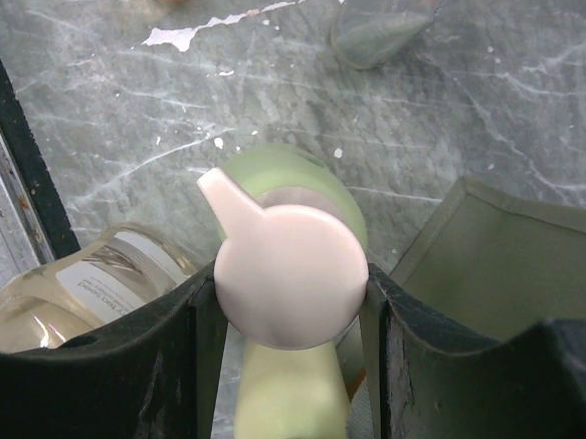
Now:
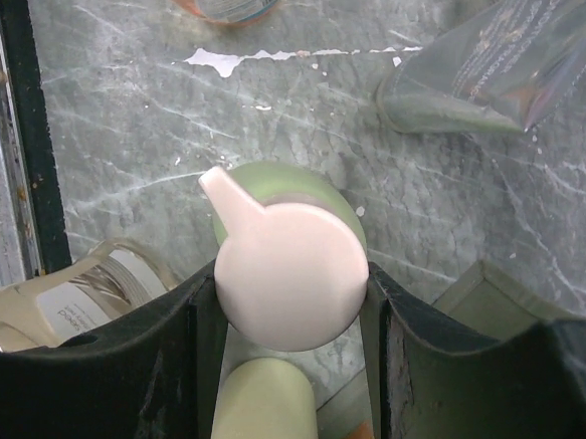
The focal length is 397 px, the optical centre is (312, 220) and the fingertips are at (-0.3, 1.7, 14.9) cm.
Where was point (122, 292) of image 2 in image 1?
[132, 265]
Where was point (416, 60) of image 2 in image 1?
out of view
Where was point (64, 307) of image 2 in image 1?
[83, 280]
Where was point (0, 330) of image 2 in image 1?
[31, 303]
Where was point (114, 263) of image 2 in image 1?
[120, 242]
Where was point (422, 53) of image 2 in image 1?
out of view
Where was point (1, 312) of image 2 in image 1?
[28, 289]
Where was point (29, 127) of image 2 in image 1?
[14, 137]
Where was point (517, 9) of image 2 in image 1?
out of view
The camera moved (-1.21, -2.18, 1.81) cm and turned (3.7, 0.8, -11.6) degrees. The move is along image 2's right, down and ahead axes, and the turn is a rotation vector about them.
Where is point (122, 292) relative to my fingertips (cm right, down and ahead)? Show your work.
Same point in image 1: (132, 265)
Lens distortion: small
Corrected for the turn = (132, 265) rotated by (-3.7, -0.8, 11.6) degrees = (116, 253)
Shift in y = 253 − 292 = -39 px
Pixels from centre = 253 − 220 = 33 px
Depth = (focal length × move down − pixels from centre × move ahead) ÷ shift = (397 × (-2.18) − 33 × 1.81) ÷ (-39) = (-865.46 − 59.73) ÷ (-39) = -925.19 ÷ (-39) = 23.7 cm
Right of the camera ≈ -11.5 cm
Down from the camera ≈ 4.4 cm
Offset = (right, down, depth) − fingertips = (-11.5, 4.4, 23.7) − (-0.3, 1.7, 14.9) = (-11.2, 2.7, 8.8) cm
Between the fingers? no
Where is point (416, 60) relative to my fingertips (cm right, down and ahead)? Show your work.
Same point in image 1: out of view, so can't triangulate
Estimated depth ≈ 21.5 cm
Right of the camera = (x − centre x) × depth ÷ focal length = (416 − 312) × 21.5 ÷ 397 = 5.6 cm
Down from the camera = (y − centre y) × depth ÷ focal length = (60 − 220) × 21.5 ÷ 397 = -8.7 cm
Offset = (right, down, depth) − fingertips = (5.6, -8.7, 21.5) − (-0.3, 1.7, 14.9) = (5.9, -10.4, 6.6) cm
Between the fingers? no
